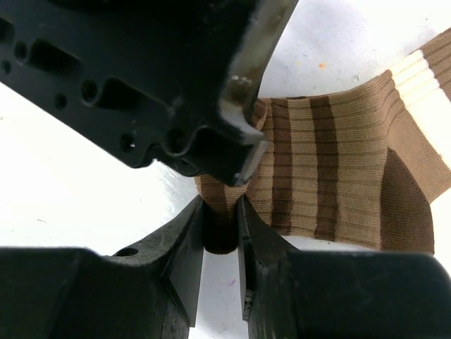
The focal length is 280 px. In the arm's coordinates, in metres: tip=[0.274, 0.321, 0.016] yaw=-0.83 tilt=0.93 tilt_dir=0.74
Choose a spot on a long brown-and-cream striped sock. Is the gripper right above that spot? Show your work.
Long brown-and-cream striped sock: at (353, 171)
Where the gripper would land: (221, 201)
Error right in the picture: about 0.071 m
Error up in the picture: about 0.017 m
Picture right, in the arm's axes = (cos(yaw), sin(yaw)) = (cos(-0.83), sin(-0.83)) = (0.675, -0.738)
Picture up, in the arm's axes = (-sin(yaw), cos(yaw)) = (0.738, 0.675)
Move = error right * picture right + error up * picture up = 0.071 * (0.675, -0.738) + 0.017 * (0.738, 0.675) = (0.060, -0.041) m
Target = tip + move = (0.274, 0.321) + (0.060, -0.041) = (0.334, 0.280) m
Length of the move = sqrt(0.060^2 + (-0.041)^2) = 0.073 m
Lined up (within 0.02 m)? 0.073 >= 0.02, so no
